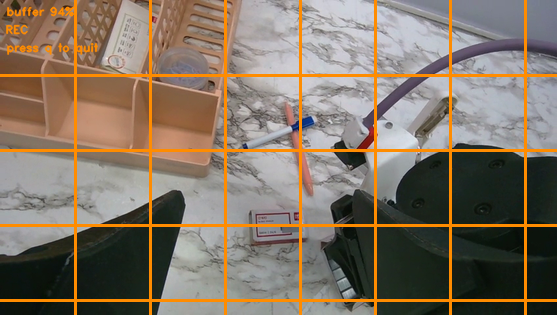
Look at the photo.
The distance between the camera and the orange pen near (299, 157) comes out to 15.3 inches.
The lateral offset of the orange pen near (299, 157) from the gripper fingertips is 1.3 inches right.
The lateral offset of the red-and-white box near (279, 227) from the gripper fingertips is 0.2 inches right.
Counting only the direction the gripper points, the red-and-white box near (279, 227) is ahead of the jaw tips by 2.9 inches.
